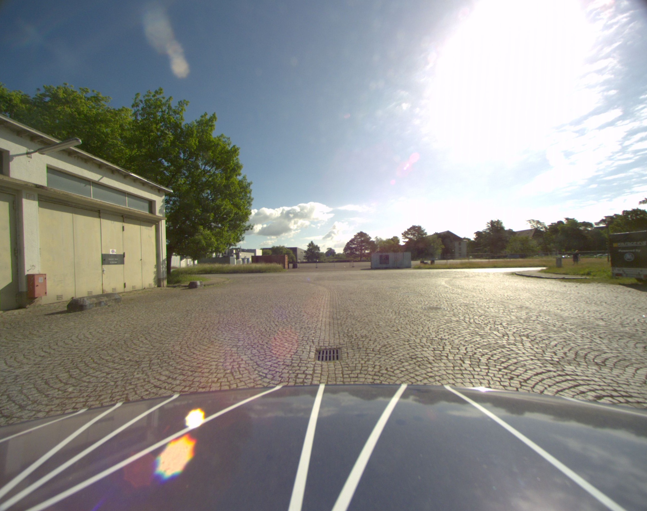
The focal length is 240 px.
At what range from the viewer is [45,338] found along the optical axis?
16.9ft

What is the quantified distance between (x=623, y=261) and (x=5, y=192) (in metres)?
23.5

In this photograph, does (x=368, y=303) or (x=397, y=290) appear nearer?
(x=368, y=303)

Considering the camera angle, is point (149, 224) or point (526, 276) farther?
point (526, 276)

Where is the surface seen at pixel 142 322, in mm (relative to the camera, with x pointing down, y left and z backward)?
(1800, 4849, -6455)

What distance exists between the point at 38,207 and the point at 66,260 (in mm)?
1934

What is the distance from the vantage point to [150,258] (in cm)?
1298

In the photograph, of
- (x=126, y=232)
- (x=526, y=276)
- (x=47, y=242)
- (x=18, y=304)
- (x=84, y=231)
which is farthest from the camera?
(x=526, y=276)

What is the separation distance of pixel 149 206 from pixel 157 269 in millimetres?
3501

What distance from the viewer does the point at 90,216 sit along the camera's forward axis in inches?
389

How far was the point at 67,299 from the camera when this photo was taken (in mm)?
8852

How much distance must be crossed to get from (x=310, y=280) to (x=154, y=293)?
9908 mm

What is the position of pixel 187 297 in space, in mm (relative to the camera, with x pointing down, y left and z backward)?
(1863, 5967, -10596)

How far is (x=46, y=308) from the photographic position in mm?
8179

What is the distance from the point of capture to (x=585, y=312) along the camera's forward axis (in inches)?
270

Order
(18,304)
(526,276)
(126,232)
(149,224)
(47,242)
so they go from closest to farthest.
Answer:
(18,304), (47,242), (126,232), (149,224), (526,276)

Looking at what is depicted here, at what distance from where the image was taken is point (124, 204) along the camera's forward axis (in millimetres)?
11624

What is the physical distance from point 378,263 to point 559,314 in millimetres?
32202

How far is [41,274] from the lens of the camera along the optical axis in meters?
8.15

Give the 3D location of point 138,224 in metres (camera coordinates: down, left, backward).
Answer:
(-1.53, 9.34, -12.30)

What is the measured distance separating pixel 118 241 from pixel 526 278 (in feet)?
80.9

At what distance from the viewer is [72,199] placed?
8798mm

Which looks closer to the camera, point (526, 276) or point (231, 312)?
point (231, 312)
